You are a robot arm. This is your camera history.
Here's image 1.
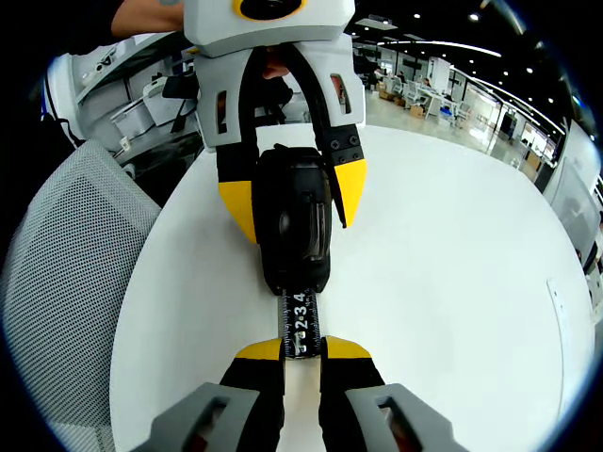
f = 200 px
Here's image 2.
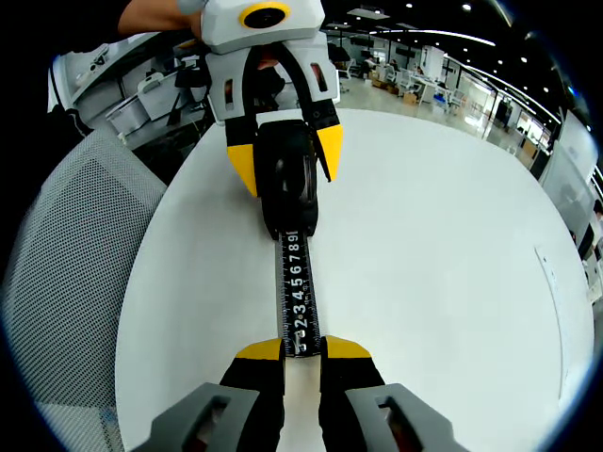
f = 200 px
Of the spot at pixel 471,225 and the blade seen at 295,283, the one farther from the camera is the spot at pixel 471,225.
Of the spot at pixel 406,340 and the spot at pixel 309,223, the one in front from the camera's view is the spot at pixel 406,340.
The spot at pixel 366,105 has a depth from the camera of 240.5 centimeters.
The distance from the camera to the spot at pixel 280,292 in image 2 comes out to 14.4 centimeters.
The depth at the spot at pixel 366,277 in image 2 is 14.9 centimeters.
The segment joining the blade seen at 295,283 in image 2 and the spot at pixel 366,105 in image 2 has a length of 318.2 centimeters.
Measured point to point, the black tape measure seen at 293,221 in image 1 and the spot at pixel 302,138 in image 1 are 33.4 centimeters apart.
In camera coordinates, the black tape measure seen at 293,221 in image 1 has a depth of 10.2 centimeters.
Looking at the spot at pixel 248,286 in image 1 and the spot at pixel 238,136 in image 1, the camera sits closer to the spot at pixel 238,136 in image 1.
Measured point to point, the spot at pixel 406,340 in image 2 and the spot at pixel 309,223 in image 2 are 12.0 centimeters apart.
